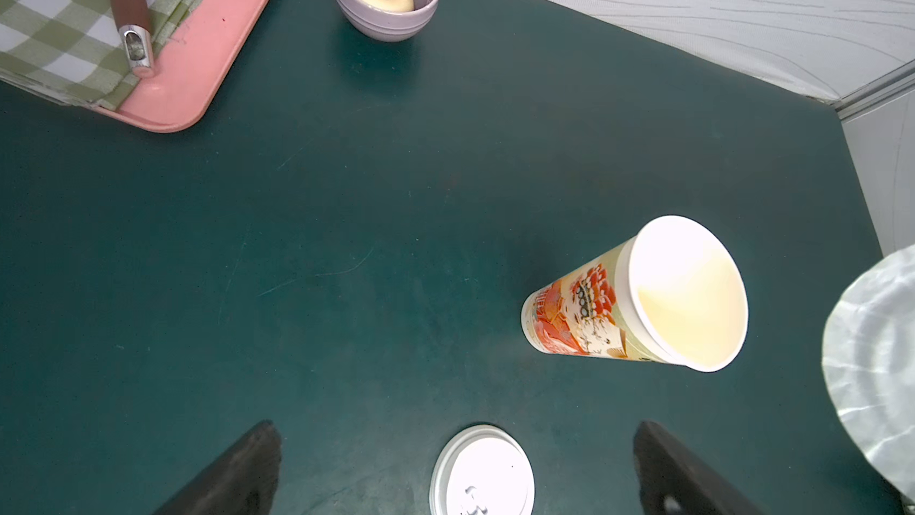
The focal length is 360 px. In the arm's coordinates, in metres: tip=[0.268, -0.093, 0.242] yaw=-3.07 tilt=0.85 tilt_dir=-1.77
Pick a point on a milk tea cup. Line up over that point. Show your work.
Milk tea cup: at (576, 316)
Where the gripper would land: (375, 403)
Gap right in the image ≈ 0.130 m
Gap up in the image ≈ 0.057 m
Image right, in the arm's axes = (cos(yaw), sin(yaw)) = (cos(-3.07), sin(-3.07)) = (-0.997, -0.072)
Image up, in the arm's axes = (-sin(yaw), cos(yaw)) = (0.072, -0.997)
Move = gap right * image right + gap up * image up = 0.130 * (-0.997, -0.072) + 0.057 * (0.072, -0.997) = (-0.126, -0.066) m
New position = tip + move = (0.268, -0.093) + (-0.126, -0.066) = (0.142, -0.159) m
Length of the move = sqrt((-0.126)^2 + (-0.066)^2) = 0.142 m
Already lined up (within 0.02 m)? 0.142 >= 0.02, so no
